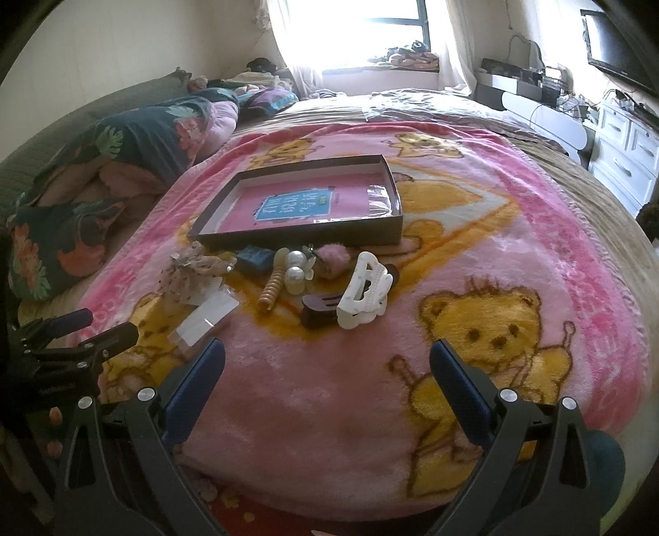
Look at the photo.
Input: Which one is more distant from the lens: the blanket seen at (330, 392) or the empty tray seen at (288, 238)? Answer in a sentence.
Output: Between the empty tray seen at (288, 238) and the blanket seen at (330, 392), the one that lies farther from the camera is the empty tray.
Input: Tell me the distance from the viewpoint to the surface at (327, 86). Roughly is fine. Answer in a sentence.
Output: The distance between the lens and the surface at (327, 86) is 2266 millimeters.
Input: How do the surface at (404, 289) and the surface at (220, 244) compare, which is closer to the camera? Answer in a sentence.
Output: Measured from the camera, the closer of the surface at (404, 289) and the surface at (220, 244) is the surface at (404, 289).
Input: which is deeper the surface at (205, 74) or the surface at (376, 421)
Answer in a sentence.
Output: Out of the surface at (205, 74) and the surface at (376, 421), the one further from the camera is the surface at (205, 74).
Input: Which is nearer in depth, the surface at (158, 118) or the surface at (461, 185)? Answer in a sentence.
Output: The nearer to the camera, of the surface at (158, 118) and the surface at (461, 185), is the surface at (461, 185).
